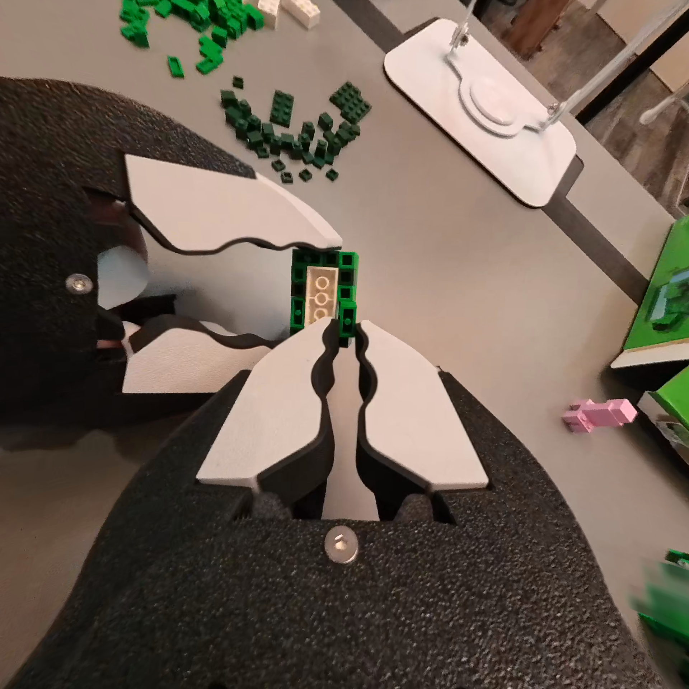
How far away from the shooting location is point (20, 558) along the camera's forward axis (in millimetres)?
129

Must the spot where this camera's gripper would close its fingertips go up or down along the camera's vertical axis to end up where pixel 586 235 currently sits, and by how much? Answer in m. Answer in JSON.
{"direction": "up", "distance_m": 0.113}

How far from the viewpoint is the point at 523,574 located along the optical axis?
46 millimetres

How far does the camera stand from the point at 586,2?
2.228 m

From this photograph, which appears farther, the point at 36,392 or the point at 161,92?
the point at 161,92

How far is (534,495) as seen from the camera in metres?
0.061

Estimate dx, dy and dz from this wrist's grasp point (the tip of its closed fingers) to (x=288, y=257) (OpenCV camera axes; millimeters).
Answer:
(-40, -53, 65)

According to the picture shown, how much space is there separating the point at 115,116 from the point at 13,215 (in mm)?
37

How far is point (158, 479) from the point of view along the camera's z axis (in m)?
0.063

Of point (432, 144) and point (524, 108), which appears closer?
point (432, 144)

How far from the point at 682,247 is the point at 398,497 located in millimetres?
480

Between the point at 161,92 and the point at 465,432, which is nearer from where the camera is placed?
the point at 465,432

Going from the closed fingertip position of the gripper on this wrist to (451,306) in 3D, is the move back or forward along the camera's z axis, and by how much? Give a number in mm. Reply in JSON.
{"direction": "forward", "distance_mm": 98}

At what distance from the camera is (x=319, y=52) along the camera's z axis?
0.272 metres

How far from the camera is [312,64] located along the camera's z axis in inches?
10.45

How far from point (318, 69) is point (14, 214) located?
300mm

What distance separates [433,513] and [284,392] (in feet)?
0.162

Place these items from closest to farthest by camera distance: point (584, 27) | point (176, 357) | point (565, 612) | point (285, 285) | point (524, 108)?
point (565, 612), point (176, 357), point (285, 285), point (524, 108), point (584, 27)

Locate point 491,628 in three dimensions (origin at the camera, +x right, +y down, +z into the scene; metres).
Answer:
(0.021, 0.040, 0.041)

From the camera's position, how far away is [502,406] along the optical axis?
0.230 meters

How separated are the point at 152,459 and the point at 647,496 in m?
0.371

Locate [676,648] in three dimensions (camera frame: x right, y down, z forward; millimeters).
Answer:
(248, 228, 216)

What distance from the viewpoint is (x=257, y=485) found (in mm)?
62

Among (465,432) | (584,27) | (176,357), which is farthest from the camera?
(584,27)

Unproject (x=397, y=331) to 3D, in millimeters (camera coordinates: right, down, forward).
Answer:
(40, -10, 219)

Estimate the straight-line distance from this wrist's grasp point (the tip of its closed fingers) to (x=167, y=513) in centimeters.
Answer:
10.3

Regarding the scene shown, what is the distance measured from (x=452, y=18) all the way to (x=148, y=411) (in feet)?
1.764
